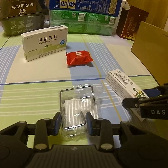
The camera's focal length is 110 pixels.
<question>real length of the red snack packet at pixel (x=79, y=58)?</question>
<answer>2 inches</answer>
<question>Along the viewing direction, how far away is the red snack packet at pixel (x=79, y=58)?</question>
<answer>10 inches</answer>
